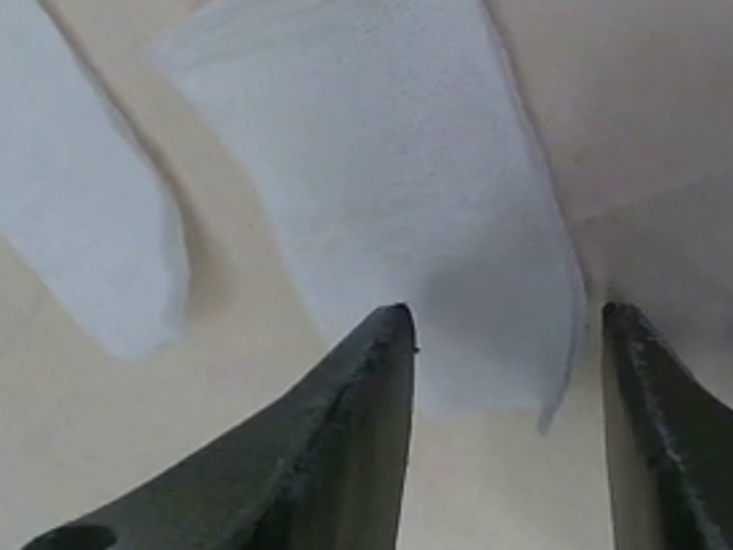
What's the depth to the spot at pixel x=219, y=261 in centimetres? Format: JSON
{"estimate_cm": 18.4}

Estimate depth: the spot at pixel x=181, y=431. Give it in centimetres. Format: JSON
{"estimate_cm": 21.9}

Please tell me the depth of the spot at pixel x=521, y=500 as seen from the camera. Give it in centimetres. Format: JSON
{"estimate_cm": 17.8}

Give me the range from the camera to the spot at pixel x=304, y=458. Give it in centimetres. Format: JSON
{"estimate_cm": 9.6}

